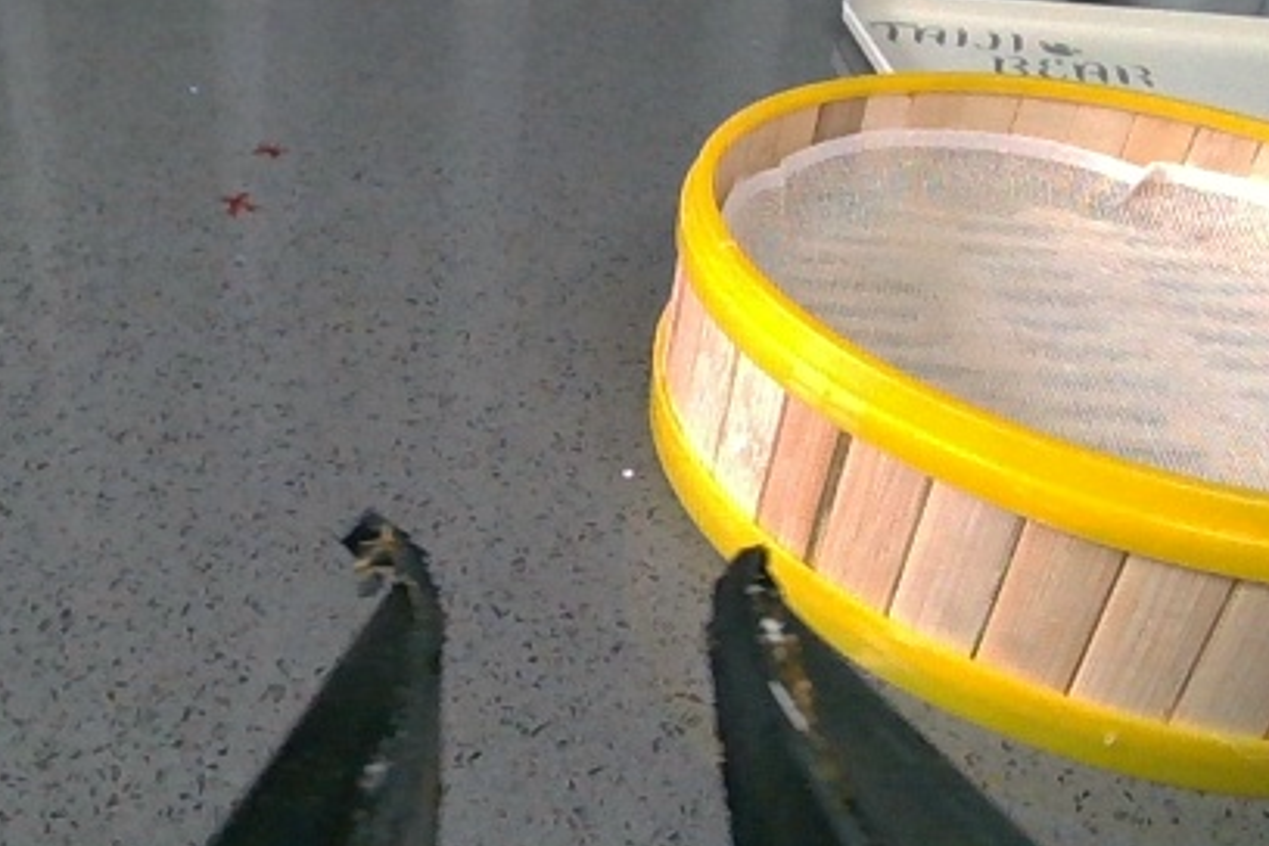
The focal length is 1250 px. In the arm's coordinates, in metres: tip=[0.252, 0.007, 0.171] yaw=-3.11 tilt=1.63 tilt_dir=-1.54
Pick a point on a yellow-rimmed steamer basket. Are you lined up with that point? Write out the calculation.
Yellow-rimmed steamer basket: at (1015, 583)
Where the gripper would land if lowered vertically: below the image
Error right in the image ≈ 0.099 m
Error up in the image ≈ 0.107 m
Image right, in the arm's axes = (cos(yaw), sin(yaw)) = (cos(-3.11), sin(-3.11)) = (-1.000, -0.032)
Image up, in the arm's axes = (-sin(yaw), cos(yaw)) = (0.032, -1.000)
Move = error right × image right + error up × image up = 0.099 × (-1.000, -0.032) + 0.107 × (0.032, -1.000) = (-0.096, -0.110) m
New position = tip + move = (0.252, 0.007) + (-0.096, -0.110) = (0.156, -0.103) m
Length of the move = √((-0.096)² + (-0.110)²) = 0.146 m
Lined up (within 0.02 m)? 0.146 ≥ 0.02, so no
